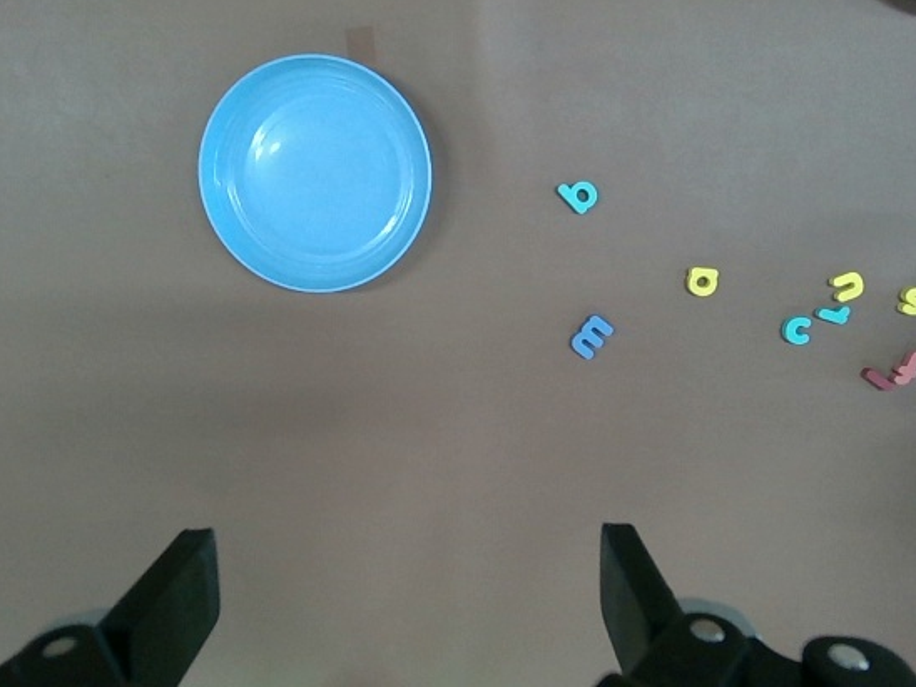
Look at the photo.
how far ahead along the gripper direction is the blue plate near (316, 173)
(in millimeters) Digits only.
413
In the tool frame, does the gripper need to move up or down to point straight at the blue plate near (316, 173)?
up
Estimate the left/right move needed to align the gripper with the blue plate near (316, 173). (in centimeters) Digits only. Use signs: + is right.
-10.9
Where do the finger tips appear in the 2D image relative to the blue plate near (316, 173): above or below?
below
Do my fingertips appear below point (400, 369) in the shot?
yes
